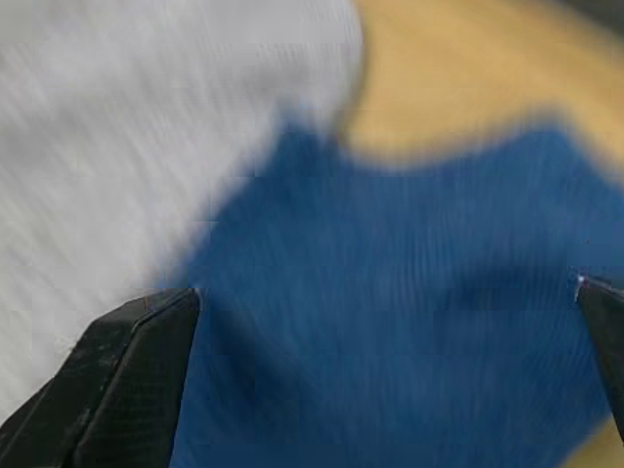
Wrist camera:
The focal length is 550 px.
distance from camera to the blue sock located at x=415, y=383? Around 10.7 centimeters.
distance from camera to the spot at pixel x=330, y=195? Around 13.6 centimeters.
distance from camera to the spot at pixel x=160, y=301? Around 8.9 centimeters.
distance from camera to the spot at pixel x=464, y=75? Around 15.8 centimeters.
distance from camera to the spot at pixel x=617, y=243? Around 12.2 centimeters.
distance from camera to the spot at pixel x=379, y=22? Around 16.6 centimeters.
